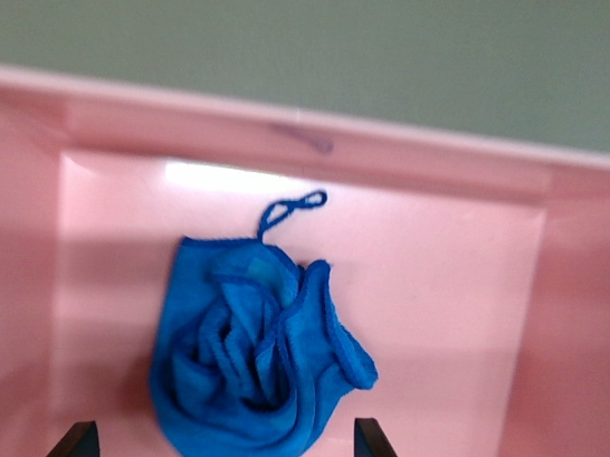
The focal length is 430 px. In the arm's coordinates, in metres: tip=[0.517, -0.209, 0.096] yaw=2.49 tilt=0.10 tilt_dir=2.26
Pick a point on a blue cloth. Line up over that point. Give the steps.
Blue cloth: at (256, 360)
Going straight down, the gripper lands at: (220, 362)
Gap right in the image ≈ 0.018 m
Gap up in the image ≈ 0.003 m
Image right, in the arm's axes = (cos(yaw), sin(yaw)) = (cos(2.49), sin(2.49)) = (-0.795, 0.606)
Image up, in the arm's axes = (-sin(yaw), cos(yaw)) = (-0.606, -0.795)
Move = gap right × image right + gap up × image up = 0.018 × (-0.795, 0.606) + 0.003 × (-0.606, -0.795) = (-0.016, 0.009) m
New position = tip + move = (0.517, -0.209) + (-0.016, 0.009) = (0.501, -0.200) m
Length of the move = √((-0.016)² + 0.009²) = 0.018 m
Already lined up (within 0.02 m)? 0.018 < 0.02, so yes
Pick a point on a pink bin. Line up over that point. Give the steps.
Pink bin: at (465, 245)
Going straight down, the gripper lands at: (220, 362)
Gap right in the image ≈ 0.156 m
Gap up in the image ≈ 0.059 m
Image right, in the arm's axes = (cos(yaw), sin(yaw)) = (cos(2.49), sin(2.49)) = (-0.795, 0.606)
Image up, in the arm's axes = (-sin(yaw), cos(yaw)) = (-0.606, -0.795)
Move = gap right × image right + gap up × image up = 0.156 × (-0.795, 0.606) + 0.059 × (-0.606, -0.795) = (-0.160, 0.048) m
New position = tip + move = (0.517, -0.209) + (-0.160, 0.048) = (0.357, -0.161) m
Length of the move = √((-0.160)² + 0.048²) = 0.167 m
Already lined up (within 0.02 m)? 0.167 ≥ 0.02, so no
